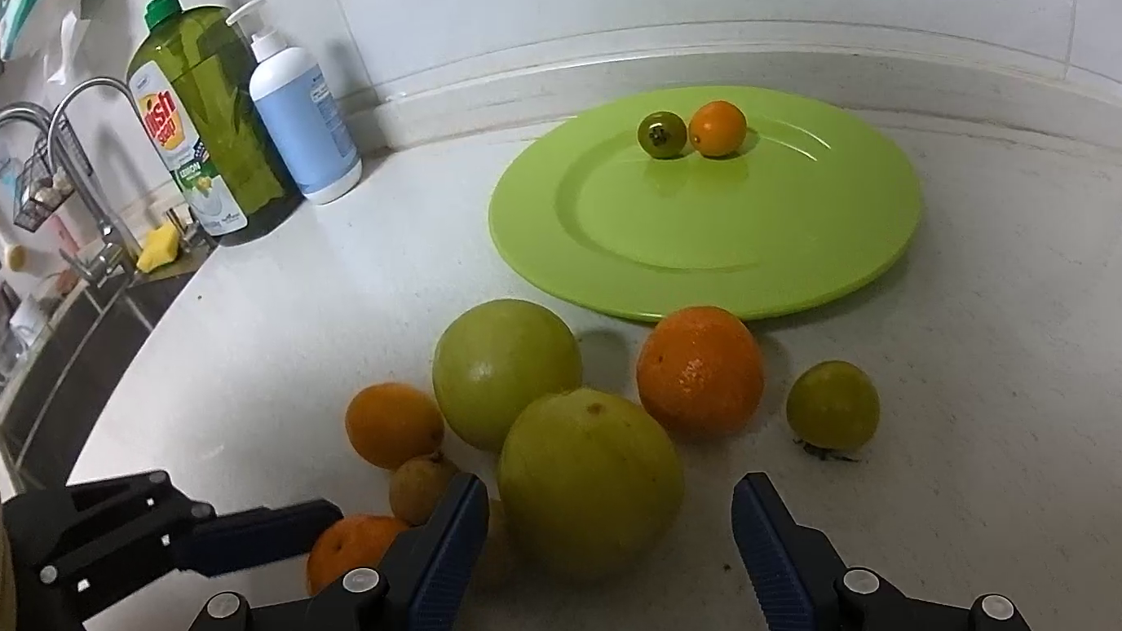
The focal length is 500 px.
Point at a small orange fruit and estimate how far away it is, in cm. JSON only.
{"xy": [700, 372], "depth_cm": 14.2}
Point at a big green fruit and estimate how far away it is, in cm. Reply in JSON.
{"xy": [591, 475], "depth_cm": 11.3}
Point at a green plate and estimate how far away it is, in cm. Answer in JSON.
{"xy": [786, 225], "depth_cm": 22.1}
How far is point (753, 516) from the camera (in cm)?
10.0
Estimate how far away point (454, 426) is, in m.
0.15
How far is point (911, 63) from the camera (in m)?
0.27
